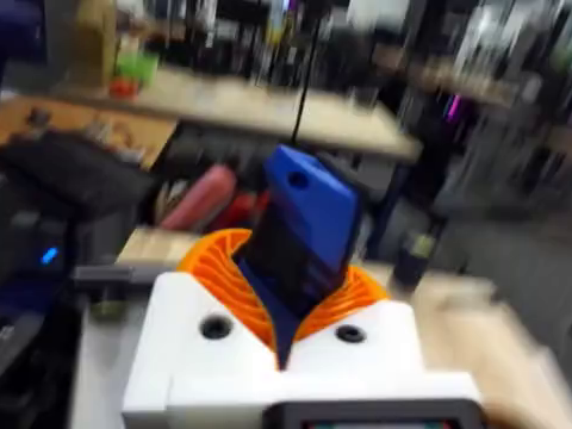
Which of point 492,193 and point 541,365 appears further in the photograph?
point 492,193

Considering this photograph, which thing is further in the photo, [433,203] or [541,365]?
[433,203]

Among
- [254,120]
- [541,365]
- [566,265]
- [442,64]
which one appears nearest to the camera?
[541,365]

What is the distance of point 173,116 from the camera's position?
2.04 meters

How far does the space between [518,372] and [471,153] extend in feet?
11.32

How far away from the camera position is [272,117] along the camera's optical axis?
2274mm

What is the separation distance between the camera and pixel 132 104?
2.06 m

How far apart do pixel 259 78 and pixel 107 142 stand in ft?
5.91

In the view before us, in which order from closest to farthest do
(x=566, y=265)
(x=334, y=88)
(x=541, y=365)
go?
(x=541, y=365) < (x=566, y=265) < (x=334, y=88)

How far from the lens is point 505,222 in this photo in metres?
3.50

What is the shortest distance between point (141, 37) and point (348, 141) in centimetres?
197.4

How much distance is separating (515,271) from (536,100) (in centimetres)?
174.4

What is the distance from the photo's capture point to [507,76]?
13.221 ft

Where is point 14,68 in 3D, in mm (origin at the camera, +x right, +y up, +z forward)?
(-1261, 680, 1962)

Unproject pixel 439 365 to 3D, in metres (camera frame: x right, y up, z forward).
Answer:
(0.256, -0.254, 0.748)

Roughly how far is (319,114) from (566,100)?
2.45m

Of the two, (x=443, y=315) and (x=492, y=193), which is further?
(x=492, y=193)

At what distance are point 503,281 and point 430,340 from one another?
2.08m

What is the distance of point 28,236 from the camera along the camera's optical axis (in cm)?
120.5

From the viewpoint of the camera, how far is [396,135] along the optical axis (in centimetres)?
242.3

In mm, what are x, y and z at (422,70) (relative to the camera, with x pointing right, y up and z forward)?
(1175, 1244, 3802)

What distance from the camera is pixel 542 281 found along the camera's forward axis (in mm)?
2715

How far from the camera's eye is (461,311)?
35.76 inches
